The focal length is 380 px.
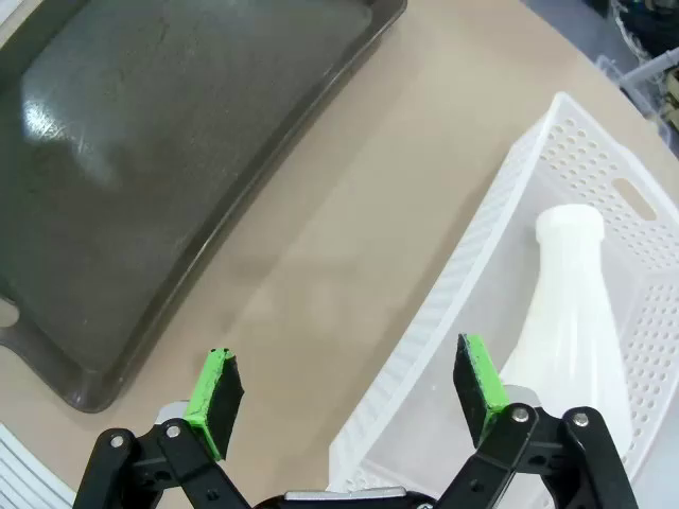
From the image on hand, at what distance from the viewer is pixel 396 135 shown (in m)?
0.265

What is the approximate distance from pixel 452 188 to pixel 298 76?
0.453 ft

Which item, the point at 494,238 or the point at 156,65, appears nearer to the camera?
the point at 494,238

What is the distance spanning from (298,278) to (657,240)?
28.8 cm

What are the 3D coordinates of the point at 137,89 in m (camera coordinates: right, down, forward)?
(-0.152, -0.130, 0.238)

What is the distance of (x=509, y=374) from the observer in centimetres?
22.0

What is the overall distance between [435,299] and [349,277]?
0.059 m

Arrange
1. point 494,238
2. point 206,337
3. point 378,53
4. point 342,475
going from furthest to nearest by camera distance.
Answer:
point 378,53 > point 206,337 > point 494,238 > point 342,475

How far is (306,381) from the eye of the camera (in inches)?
9.67

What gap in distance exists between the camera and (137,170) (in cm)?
23.5

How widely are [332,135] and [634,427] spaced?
1.044 feet

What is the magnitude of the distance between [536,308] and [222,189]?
22.0 cm

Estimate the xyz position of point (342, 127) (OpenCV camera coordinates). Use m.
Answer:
(0.001, -0.096, 0.260)

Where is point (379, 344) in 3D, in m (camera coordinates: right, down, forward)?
(0.026, 0.054, 0.254)

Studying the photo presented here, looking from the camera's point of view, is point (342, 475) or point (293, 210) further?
point (293, 210)

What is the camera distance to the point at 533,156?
20.1cm

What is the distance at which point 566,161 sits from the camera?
0.816 feet

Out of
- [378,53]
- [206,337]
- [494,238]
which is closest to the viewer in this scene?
[494,238]

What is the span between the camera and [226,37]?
0.821ft

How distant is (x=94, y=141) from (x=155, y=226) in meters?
0.086

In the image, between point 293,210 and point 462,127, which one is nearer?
point 293,210

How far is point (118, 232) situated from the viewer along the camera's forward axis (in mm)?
230

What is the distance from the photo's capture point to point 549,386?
197mm
